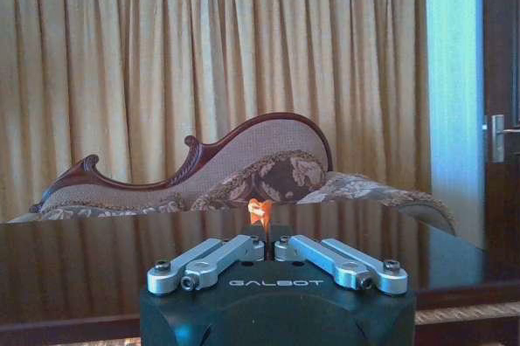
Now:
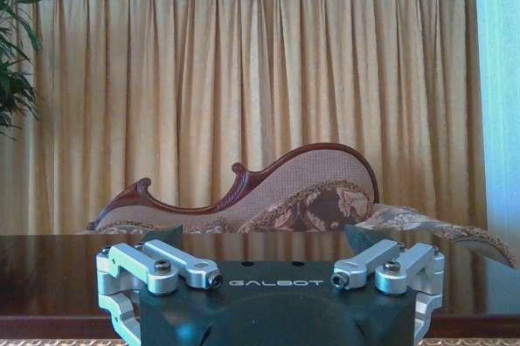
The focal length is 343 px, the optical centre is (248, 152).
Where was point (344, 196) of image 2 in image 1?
[298, 165]
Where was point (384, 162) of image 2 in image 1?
[337, 130]
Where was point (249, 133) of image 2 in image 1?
[202, 104]
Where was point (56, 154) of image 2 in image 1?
out of view
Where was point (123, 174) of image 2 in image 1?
[68, 151]
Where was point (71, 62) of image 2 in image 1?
out of view
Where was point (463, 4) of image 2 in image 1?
out of view
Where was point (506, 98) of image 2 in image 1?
[450, 65]
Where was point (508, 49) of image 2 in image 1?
[453, 16]
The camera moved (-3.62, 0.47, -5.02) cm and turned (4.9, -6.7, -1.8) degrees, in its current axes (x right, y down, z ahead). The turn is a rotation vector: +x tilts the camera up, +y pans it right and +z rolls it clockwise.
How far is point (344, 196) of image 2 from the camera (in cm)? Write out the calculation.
Same point in image 1: (298, 165)
Lens distortion: small
With the camera's turn undone = (298, 165) rotated by (-4.9, 6.7, 1.8) degrees = (339, 198)
Shift in x = 339 - 344 = -5 px, too small to triangulate
Estimated depth ≈ 172.8 cm
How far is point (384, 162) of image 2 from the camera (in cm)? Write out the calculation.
Same point in image 1: (337, 130)
Lens distortion: small
With the camera's turn undone = (337, 130) rotated by (-4.9, 6.7, 1.8) degrees = (381, 163)
Shift in x = 381 - 384 = -3 px, too small to triangulate
Estimated depth ≈ 253.3 cm
